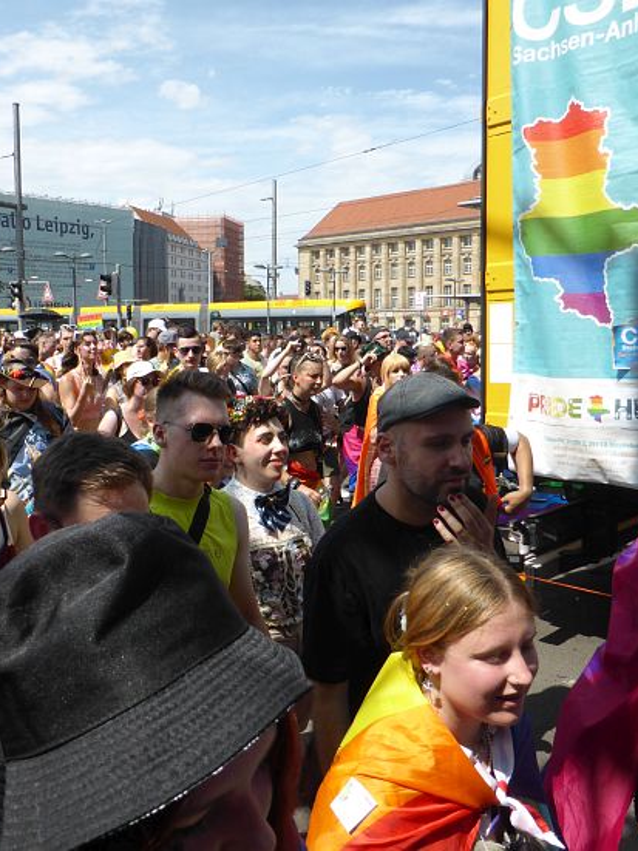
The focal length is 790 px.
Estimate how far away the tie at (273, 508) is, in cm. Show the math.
Endpoints: (275, 490), (274, 533)
True span ≈ 11.7 cm
Apparent span = √((275 − 274)² + (533 − 490)²) = 43 px
Distance from the camera = focal length × true span / apparent span = 790 × 11.7 / 43 = 215.0 cm
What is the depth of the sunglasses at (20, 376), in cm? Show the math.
Endpoints: (5, 373), (40, 378)
True span ≈ 17.3 cm
Apparent span = √((40 − 5)² + (378 − 373)²) = 35 px
Distance from the camera = focal length × true span / apparent span = 790 × 17.3 / 35 = 390.5 cm
